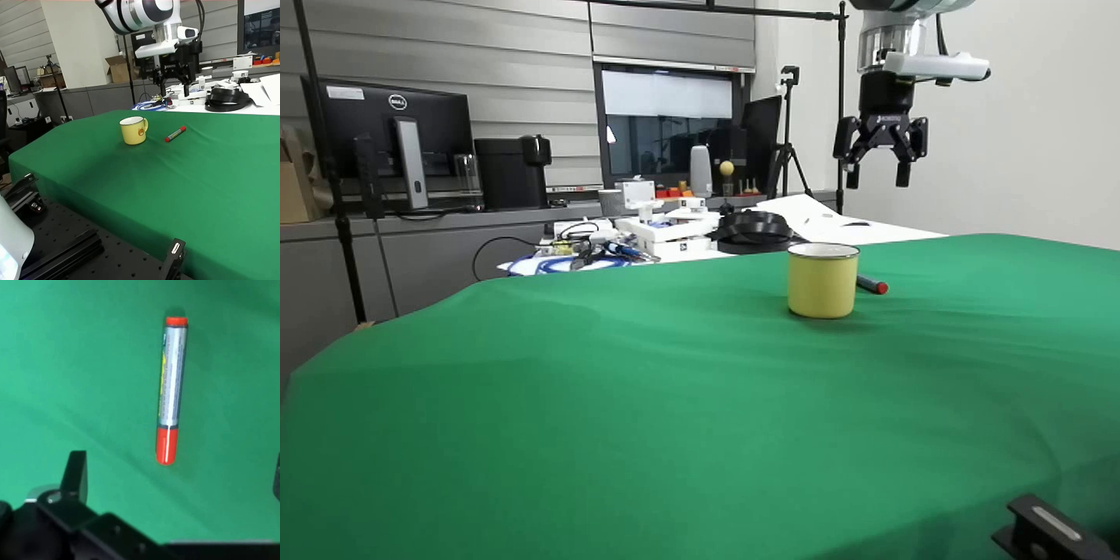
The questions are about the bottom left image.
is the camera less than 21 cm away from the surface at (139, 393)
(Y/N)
N

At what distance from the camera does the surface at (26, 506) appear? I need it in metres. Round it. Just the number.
0.12

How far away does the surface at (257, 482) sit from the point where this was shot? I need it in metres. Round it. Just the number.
0.35

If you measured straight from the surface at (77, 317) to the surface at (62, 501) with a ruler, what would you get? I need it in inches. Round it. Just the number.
8

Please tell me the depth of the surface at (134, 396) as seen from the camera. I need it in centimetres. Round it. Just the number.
31

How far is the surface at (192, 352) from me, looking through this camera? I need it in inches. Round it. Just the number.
12

